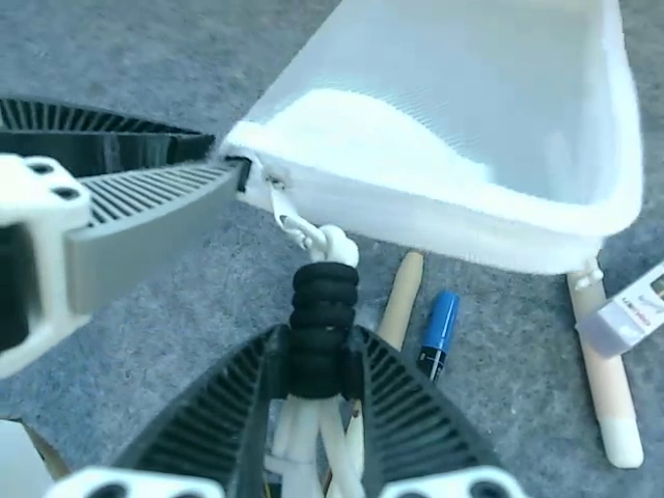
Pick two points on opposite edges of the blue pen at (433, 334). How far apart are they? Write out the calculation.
Physical size ~ 1.1 cm
Edge pixels: (423, 332), (451, 338)
Size in the image = sqrt((451 - 423)**2 + (338 - 332)**2) = 29 px
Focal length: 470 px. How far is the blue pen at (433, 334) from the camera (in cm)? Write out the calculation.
Depth = focal length * physical size / size in the image = 470 * 1.1 / 29 = 17.8 cm
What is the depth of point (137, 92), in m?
0.310
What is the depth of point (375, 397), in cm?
9.7
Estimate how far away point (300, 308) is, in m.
0.126
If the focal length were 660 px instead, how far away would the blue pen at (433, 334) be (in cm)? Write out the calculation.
Depth = focal length * physical size / size in the image = 660 * 1.1 / 29 = 25.0 cm
